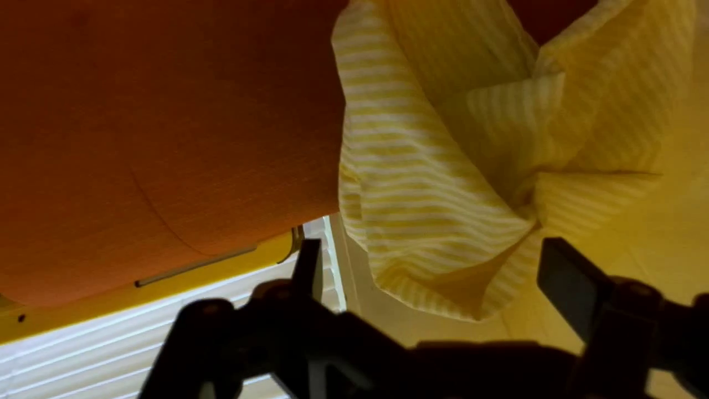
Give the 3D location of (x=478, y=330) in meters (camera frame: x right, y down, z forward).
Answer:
(0.096, 0.101, 0.320)

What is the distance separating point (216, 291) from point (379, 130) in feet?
0.964

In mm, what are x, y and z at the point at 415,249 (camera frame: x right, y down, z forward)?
(36, 29, 249)

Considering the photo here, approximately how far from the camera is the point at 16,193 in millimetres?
333

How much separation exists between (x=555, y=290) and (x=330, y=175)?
20.3 cm

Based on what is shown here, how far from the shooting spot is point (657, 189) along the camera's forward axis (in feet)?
1.072

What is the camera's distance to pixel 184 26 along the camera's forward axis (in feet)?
1.025

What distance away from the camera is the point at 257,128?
1.003 feet

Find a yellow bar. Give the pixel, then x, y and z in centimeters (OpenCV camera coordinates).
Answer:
(222, 267), at (-13.2, 6.5, 39.9)

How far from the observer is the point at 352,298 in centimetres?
36.8

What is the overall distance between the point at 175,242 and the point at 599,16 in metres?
0.345

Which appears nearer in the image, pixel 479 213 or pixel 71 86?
pixel 479 213

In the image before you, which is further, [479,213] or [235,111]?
[235,111]

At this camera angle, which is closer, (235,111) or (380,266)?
(380,266)

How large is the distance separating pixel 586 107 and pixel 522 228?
90 millimetres

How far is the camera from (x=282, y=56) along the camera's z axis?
295 mm

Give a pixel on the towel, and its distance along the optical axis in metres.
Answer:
[426, 189], 0.230 metres

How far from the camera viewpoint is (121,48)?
1.061 feet

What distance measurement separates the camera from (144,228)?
13.54 inches
